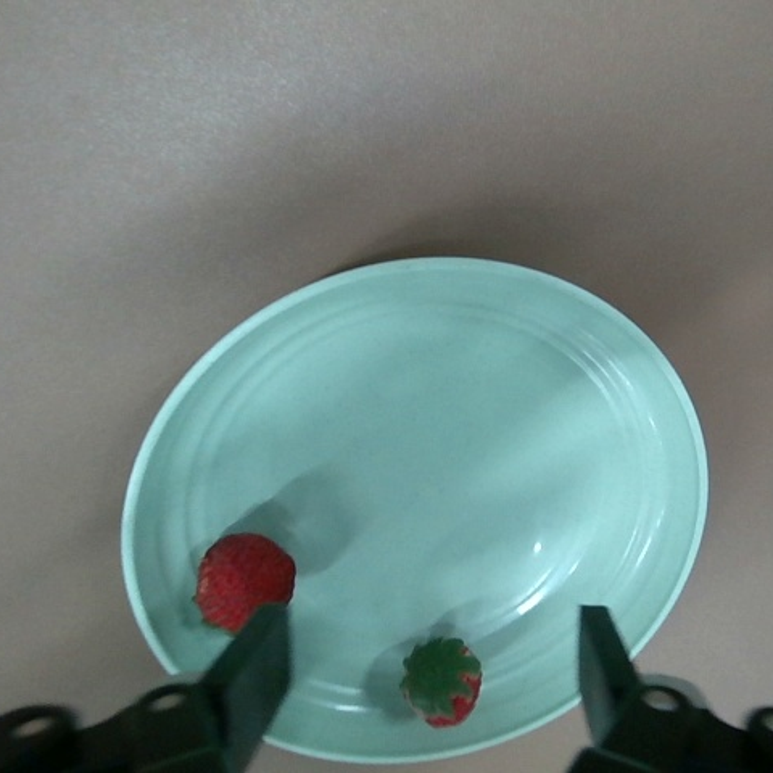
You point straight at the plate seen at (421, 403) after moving 8 millimeters left and 54 millimeters up.
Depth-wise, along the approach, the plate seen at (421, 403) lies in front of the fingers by 55 millimeters.
